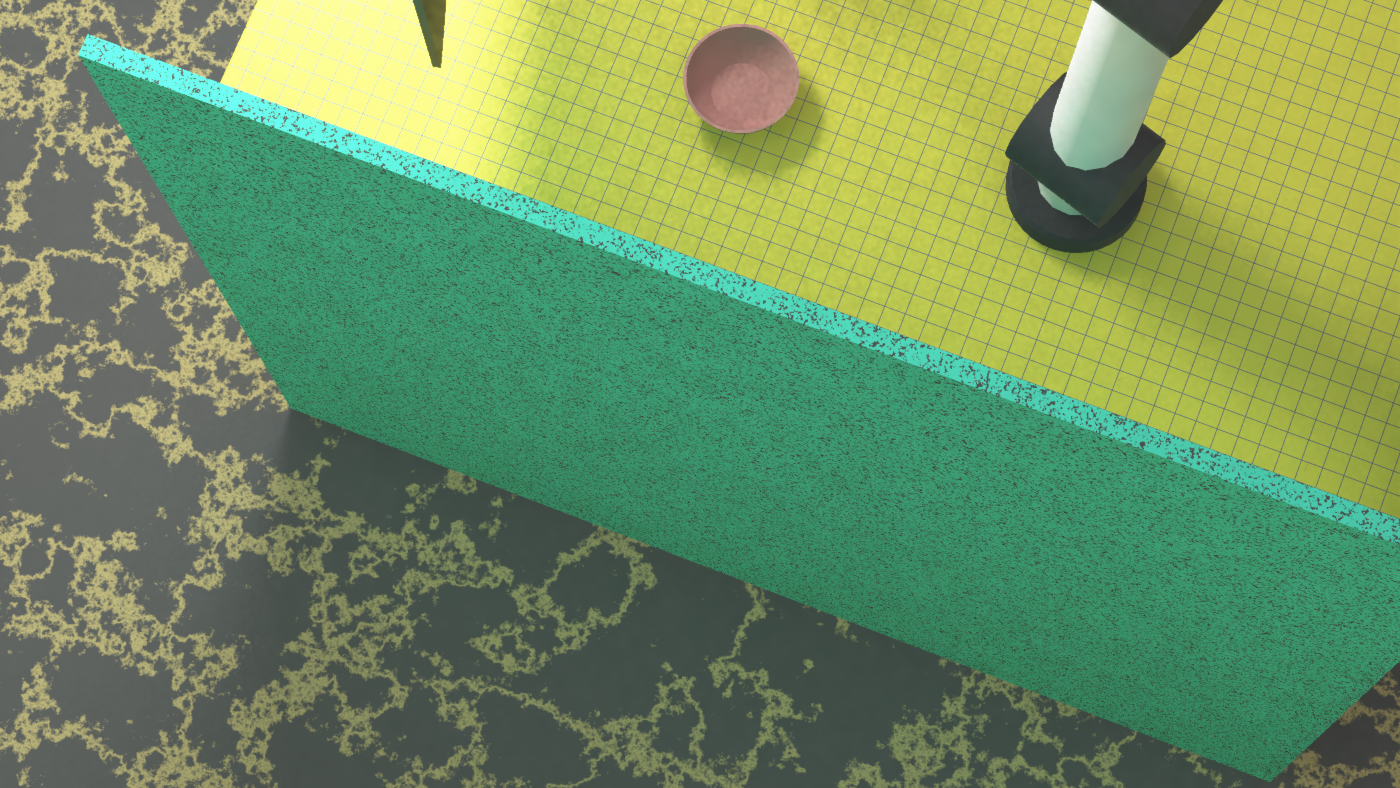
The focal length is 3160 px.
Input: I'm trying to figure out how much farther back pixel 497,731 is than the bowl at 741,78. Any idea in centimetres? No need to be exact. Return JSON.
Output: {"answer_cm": 68}
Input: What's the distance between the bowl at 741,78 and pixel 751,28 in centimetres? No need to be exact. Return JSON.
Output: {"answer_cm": 5}
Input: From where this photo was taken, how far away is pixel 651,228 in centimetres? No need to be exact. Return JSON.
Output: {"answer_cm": 300}
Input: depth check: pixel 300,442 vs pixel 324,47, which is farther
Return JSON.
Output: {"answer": "pixel 300,442"}
